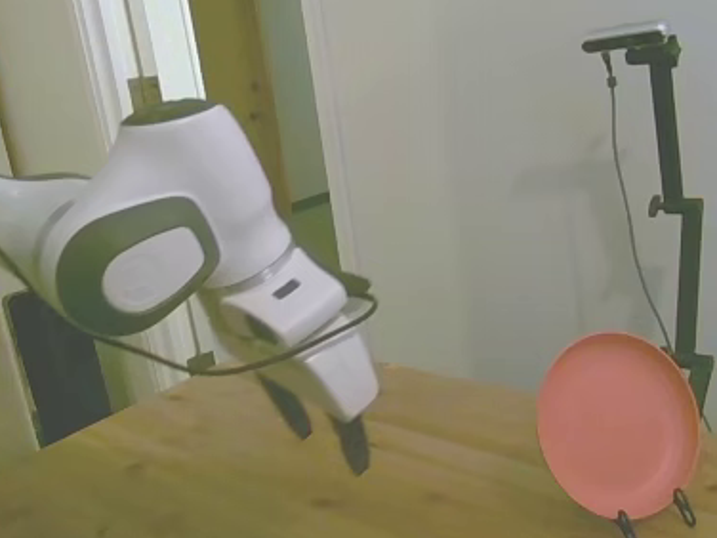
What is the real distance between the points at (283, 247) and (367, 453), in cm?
21.0
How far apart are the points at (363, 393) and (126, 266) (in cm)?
20.1
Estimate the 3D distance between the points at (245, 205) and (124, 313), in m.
0.113
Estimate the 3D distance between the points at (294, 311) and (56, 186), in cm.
20.3
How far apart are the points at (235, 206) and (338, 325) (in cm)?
11.6
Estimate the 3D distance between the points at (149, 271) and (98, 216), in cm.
4.8
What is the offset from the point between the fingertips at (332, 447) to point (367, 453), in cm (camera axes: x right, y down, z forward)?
3.3, -0.5, -3.9
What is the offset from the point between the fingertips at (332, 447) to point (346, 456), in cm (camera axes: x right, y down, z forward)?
1.5, -0.5, -5.0
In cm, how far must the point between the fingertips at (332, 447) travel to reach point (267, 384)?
8.4
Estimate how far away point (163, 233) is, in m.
0.489
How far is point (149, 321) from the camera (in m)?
0.504
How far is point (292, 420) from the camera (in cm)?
71.4
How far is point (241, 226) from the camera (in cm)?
54.2
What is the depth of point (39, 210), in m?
0.531
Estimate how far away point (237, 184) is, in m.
0.532
